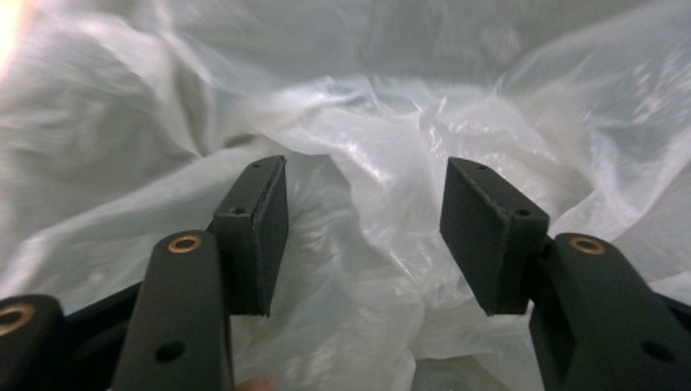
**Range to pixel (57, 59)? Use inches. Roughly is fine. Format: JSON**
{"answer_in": 11}

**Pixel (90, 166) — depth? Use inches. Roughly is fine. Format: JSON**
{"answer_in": 11}

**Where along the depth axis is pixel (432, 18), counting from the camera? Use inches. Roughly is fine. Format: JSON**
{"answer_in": 12}

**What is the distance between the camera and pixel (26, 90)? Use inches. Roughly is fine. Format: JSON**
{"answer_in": 11}

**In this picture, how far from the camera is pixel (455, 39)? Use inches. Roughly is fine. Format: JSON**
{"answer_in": 12}

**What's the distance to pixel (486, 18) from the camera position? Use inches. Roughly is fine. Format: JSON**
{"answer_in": 12}

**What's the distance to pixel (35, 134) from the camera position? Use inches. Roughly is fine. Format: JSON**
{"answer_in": 11}

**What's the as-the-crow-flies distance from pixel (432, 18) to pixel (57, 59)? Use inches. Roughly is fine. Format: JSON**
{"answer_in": 12}

